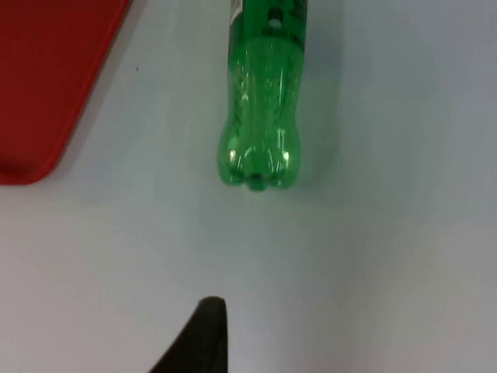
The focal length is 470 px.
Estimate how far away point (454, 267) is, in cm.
36.4
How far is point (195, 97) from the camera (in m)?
0.39
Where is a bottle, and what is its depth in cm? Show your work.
Location: (259, 147)
Endpoints: (229, 93), (298, 96)
Apparent size = √((298 − 229)² + (96 − 93)²) = 69 px
True size ≈ 5.1 cm
Distance from the camera = focal length × true size ÷ apparent size = 470 × 5.1 ÷ 69 = 34.7 cm
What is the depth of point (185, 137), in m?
0.39
